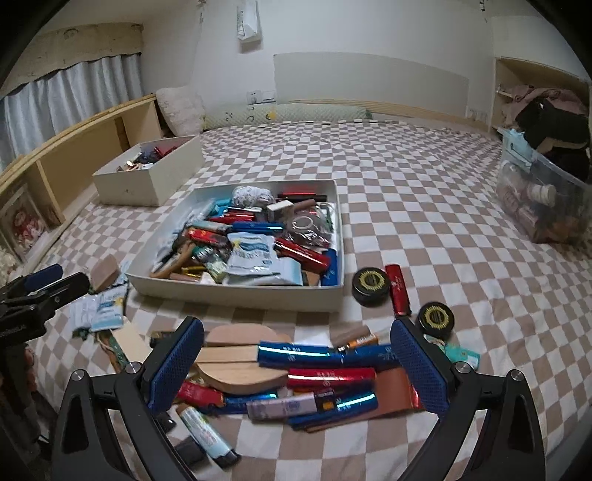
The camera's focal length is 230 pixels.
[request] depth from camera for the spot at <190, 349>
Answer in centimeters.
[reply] 9.2 cm
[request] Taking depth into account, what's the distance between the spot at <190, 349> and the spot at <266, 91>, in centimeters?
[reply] 135.3 cm
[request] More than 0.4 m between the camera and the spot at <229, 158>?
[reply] yes
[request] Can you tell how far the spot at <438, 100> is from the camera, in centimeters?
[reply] 93.3 cm
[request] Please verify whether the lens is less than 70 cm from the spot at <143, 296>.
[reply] yes
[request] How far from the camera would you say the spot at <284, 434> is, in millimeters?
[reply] 160 mm
